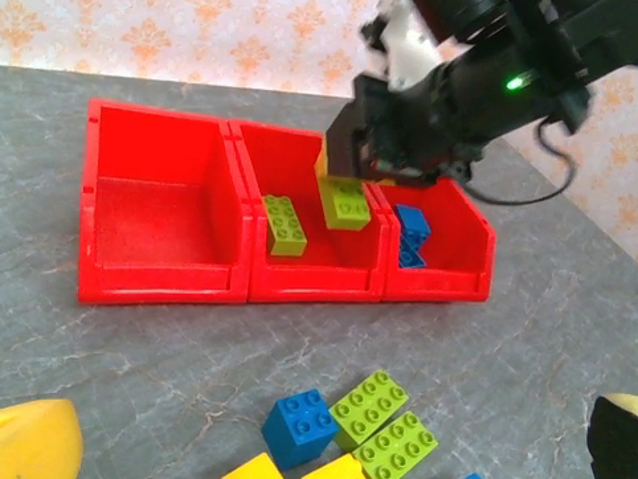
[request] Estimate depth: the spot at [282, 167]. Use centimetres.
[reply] 53.7
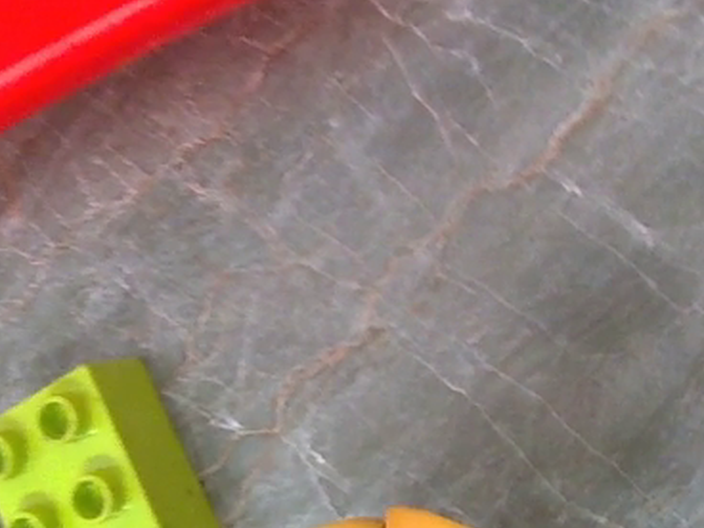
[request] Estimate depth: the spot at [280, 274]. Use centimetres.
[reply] 15.4
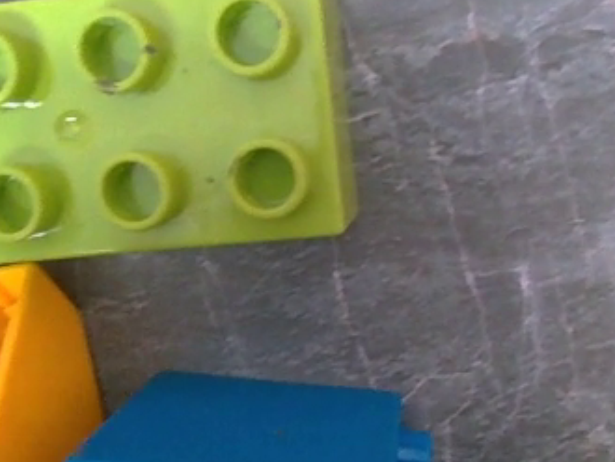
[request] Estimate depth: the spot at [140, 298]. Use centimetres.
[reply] 11.3
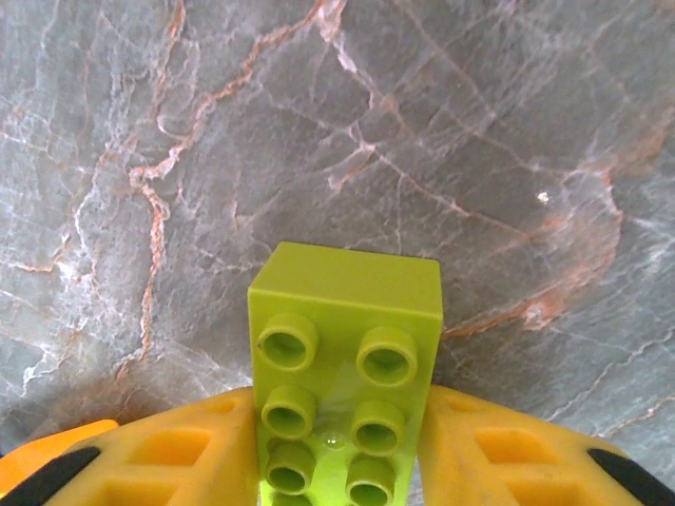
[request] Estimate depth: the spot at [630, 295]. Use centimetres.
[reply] 7.5
